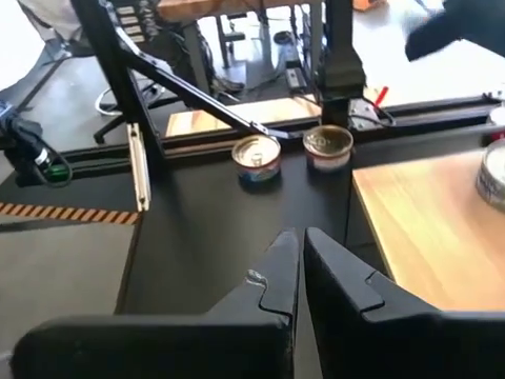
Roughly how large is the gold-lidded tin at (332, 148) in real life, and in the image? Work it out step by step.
Actual size ≈ 8.0 cm
Edge pixels: (305, 148), (351, 148)
Size in pixels = 351 - 305 = 46 px
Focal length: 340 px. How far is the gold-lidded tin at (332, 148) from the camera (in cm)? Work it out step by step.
Distance from the camera = focal length × actual size / size in pixels = 340 × 8.0 / 46 = 59.1 cm
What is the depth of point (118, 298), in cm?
48.2
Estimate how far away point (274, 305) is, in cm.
6.1
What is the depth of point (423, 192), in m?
0.371
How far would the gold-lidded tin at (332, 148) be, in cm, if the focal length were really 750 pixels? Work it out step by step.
Distance from the camera = focal length × actual size / size in pixels = 750 × 8.0 / 46 = 130.4 cm
